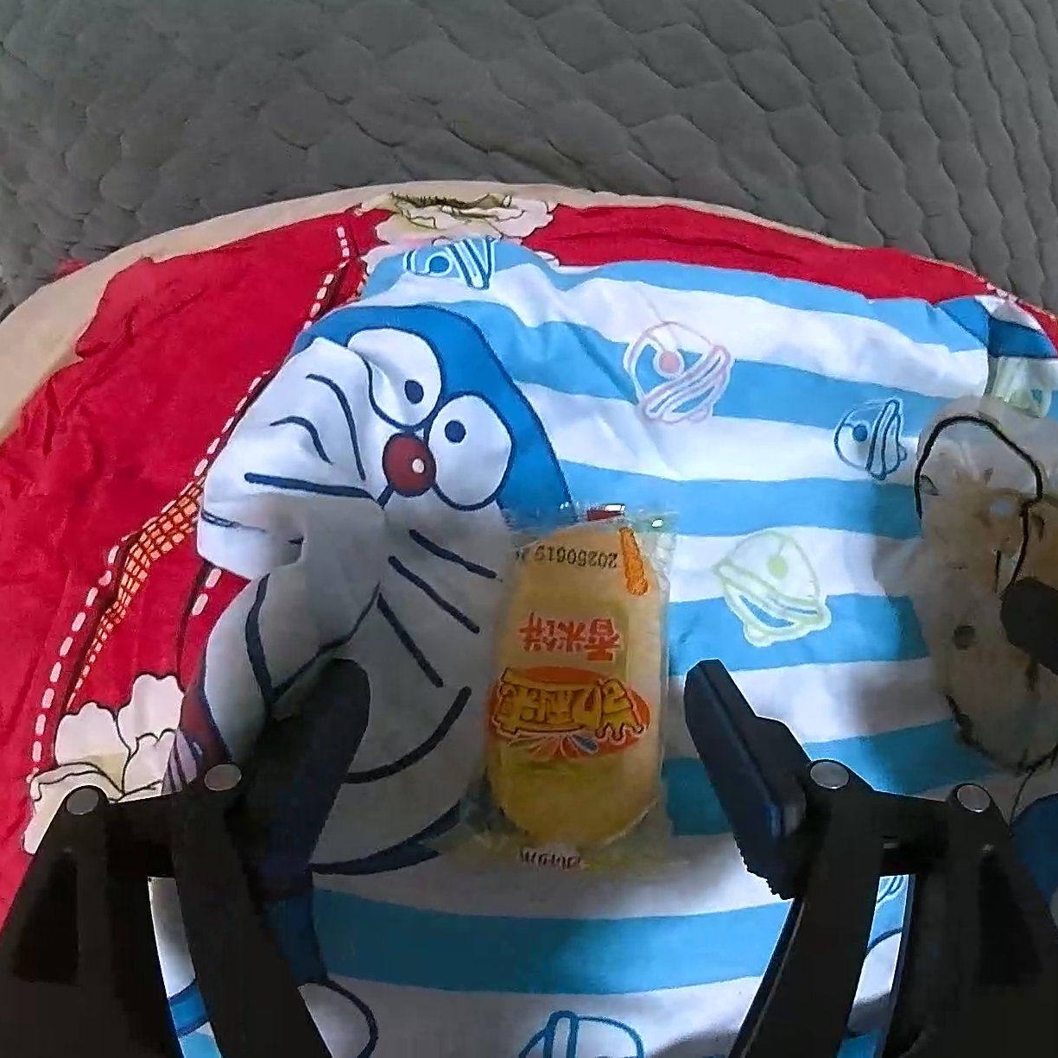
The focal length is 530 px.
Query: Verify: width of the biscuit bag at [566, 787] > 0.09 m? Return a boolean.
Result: False
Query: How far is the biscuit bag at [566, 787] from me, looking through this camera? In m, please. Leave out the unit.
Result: 0.102
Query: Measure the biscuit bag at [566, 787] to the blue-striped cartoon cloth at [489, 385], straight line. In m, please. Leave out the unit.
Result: 0.112
